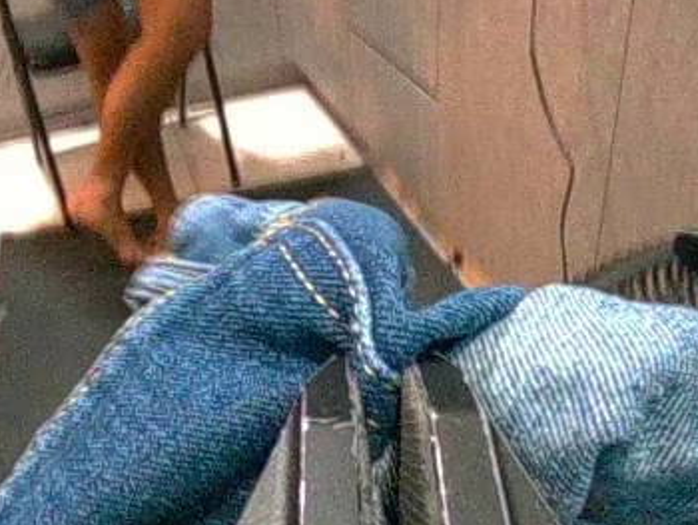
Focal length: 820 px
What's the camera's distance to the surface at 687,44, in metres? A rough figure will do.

0.81 m

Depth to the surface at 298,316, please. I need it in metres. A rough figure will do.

0.11 m

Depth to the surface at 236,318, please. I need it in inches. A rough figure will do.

4 in

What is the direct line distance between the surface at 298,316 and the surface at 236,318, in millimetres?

9 mm

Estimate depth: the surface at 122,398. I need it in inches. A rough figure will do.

4 in

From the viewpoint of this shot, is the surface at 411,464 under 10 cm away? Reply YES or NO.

YES

